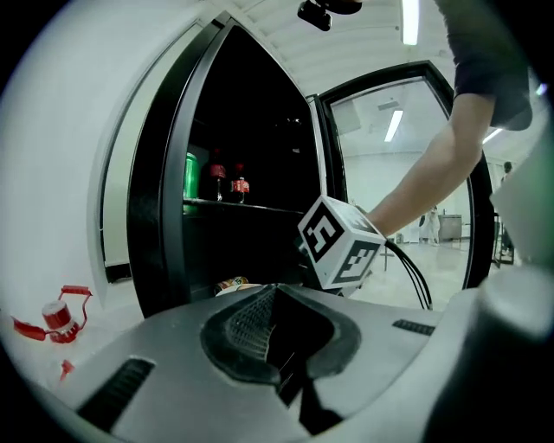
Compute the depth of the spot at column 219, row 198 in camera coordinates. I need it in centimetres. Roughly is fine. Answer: 37 centimetres
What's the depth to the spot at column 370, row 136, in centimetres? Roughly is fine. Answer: 296 centimetres
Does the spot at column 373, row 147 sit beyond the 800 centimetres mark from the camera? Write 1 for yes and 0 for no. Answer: 0
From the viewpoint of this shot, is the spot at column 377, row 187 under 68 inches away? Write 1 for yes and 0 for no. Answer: 0
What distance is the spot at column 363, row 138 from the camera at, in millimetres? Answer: 3110 millimetres
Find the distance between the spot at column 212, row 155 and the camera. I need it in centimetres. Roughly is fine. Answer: 39 centimetres
